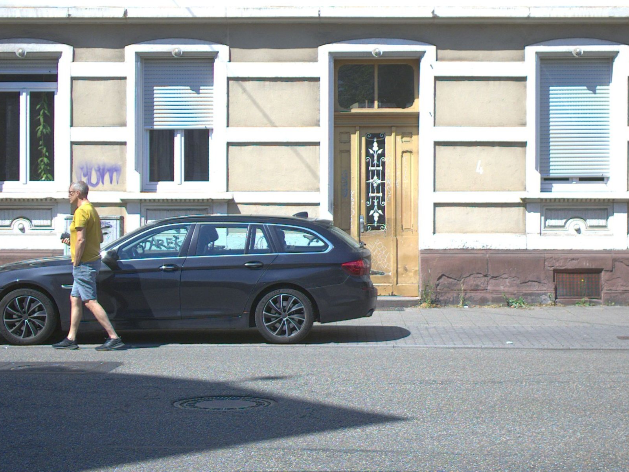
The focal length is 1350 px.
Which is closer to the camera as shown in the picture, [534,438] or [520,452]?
[520,452]

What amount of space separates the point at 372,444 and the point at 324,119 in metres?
12.1

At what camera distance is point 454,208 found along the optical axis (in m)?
20.2

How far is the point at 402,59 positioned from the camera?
20.4 metres

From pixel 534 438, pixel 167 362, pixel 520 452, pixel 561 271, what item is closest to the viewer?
pixel 520 452

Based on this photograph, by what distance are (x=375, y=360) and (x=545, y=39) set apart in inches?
326

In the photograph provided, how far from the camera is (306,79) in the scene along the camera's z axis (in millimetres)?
20191

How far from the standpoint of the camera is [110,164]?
2032 cm

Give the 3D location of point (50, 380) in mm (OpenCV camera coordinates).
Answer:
(-2297, 1251, 11739)

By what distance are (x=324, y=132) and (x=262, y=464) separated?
1266 centimetres

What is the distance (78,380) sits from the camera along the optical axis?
11714mm

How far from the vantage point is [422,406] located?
1008 cm

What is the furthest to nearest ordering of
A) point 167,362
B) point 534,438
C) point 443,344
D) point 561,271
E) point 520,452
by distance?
point 561,271, point 443,344, point 167,362, point 534,438, point 520,452

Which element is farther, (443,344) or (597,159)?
(597,159)

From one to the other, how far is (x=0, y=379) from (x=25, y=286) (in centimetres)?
399

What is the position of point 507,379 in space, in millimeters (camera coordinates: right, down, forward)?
(1676, 1240, 11689)

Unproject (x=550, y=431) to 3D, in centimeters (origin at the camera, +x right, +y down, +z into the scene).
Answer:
(157, 129, 895)

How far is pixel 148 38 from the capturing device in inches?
799

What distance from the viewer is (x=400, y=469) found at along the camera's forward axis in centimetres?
775

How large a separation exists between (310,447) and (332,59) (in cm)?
1244

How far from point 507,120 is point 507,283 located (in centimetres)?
243

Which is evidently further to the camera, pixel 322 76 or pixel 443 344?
pixel 322 76

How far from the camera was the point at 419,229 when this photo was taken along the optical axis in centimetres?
2052
